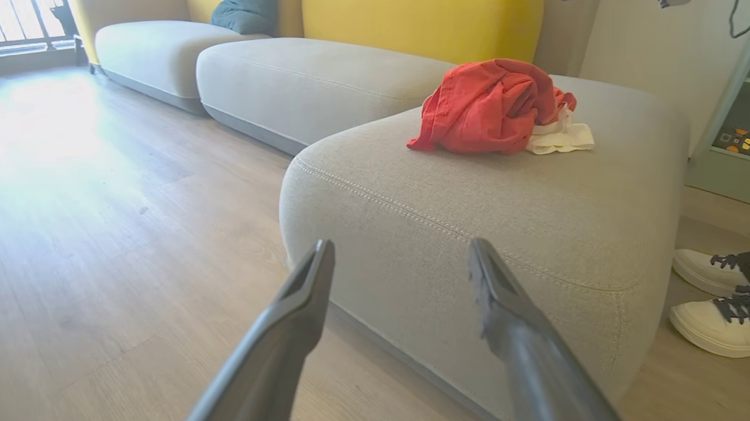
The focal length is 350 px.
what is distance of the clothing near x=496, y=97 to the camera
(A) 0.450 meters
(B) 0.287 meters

A

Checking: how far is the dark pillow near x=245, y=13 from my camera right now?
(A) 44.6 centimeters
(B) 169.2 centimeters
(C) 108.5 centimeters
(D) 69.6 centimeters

B

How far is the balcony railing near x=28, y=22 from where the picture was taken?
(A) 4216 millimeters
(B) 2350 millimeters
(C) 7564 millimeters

B

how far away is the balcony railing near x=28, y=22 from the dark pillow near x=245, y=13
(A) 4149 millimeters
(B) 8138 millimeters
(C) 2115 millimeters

C

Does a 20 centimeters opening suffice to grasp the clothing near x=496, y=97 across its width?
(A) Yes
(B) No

A

